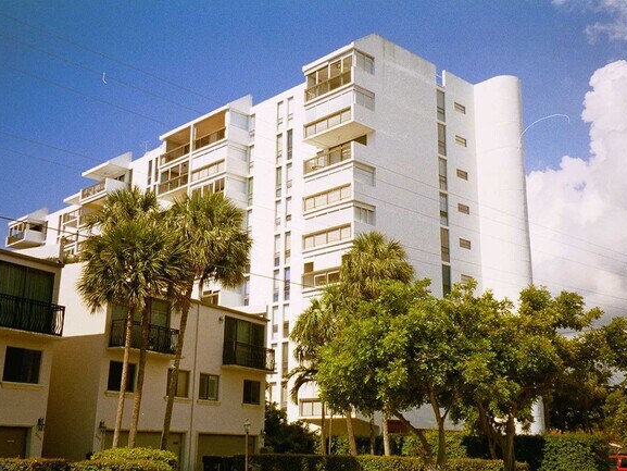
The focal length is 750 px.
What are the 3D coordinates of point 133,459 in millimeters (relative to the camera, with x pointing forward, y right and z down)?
(28677, -6929, 8598)

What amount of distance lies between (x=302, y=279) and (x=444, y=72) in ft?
74.2

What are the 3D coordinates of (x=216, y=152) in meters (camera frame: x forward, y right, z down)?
(68.32, -8.85, -7.56)

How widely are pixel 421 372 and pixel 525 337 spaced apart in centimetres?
778

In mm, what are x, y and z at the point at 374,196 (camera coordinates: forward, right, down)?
(55340, 4512, -2902)

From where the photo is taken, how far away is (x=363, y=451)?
48.6 m

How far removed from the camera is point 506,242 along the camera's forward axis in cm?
6158

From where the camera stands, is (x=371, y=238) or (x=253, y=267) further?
(x=253, y=267)

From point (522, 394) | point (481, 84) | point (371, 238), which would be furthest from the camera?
point (481, 84)

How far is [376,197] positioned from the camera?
55.5m

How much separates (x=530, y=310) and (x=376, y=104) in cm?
2526

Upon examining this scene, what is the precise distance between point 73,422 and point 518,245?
3930 cm

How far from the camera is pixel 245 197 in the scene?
68005 millimetres

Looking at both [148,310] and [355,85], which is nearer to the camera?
[148,310]

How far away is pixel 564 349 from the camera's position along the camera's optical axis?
118ft

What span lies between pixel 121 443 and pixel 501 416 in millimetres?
18541

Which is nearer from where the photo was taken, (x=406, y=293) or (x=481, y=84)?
(x=406, y=293)

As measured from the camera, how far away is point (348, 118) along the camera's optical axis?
5569 centimetres

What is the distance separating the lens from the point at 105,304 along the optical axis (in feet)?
107

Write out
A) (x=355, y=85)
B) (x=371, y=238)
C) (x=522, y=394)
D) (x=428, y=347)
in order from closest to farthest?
(x=428, y=347) → (x=522, y=394) → (x=371, y=238) → (x=355, y=85)

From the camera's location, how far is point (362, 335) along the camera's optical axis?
28389 mm

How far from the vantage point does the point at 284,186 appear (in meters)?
64.8

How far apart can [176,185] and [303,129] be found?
56.4 feet
